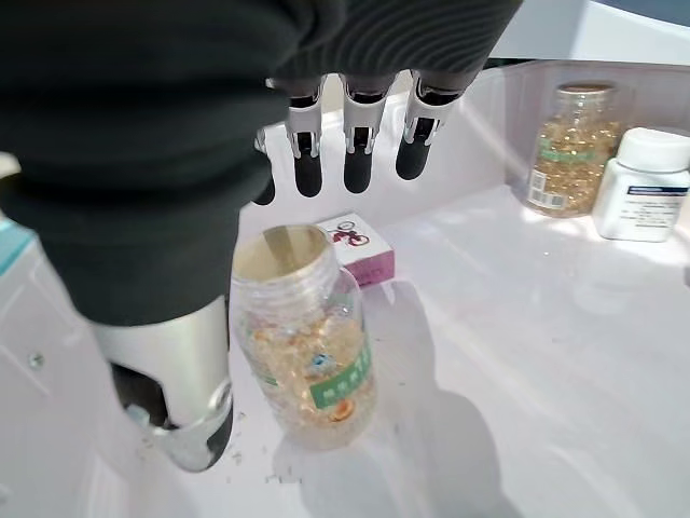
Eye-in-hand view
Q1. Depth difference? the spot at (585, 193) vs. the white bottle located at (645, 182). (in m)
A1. The spot at (585, 193) is 0.032 m farther back.

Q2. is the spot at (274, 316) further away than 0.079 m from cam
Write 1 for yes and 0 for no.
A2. 1

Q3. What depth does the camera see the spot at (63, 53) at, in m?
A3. That's 0.039 m.

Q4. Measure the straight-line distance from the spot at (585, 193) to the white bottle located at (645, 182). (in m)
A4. Just about 0.035 m.

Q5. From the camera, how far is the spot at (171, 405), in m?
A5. Roughly 0.067 m.

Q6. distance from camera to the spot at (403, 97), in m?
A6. Somewhere near 0.249 m.

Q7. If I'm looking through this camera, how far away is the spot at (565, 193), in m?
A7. Around 0.243 m.

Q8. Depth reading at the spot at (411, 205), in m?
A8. Looks like 0.275 m.

